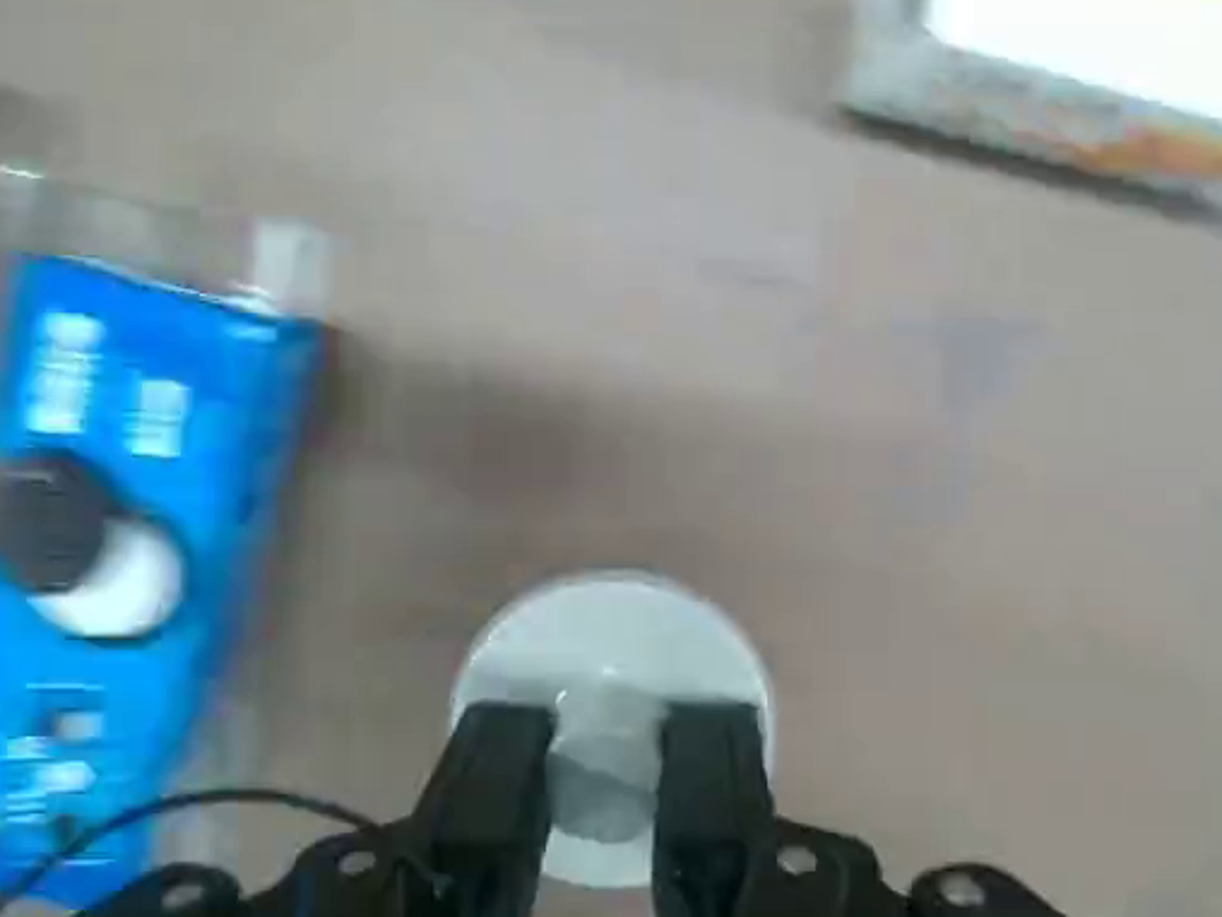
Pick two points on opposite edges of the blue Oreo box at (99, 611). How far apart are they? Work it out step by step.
True size ≈ 16.0 cm
Opposite edges: (47, 852), (171, 288)
Apparent size = √((171 - 47)² + (852 - 288)²) = 577 px
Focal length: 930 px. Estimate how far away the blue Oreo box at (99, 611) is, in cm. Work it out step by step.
Depth = focal length × true size / apparent size = 930 × 16.0 / 577 = 25.8 cm
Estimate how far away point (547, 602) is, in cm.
15.9
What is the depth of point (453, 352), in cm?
32.7
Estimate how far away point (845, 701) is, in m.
0.36
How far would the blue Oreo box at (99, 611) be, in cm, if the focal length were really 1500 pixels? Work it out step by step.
Depth = focal length × true size / apparent size = 1500 × 16.0 / 577 = 41.6 cm
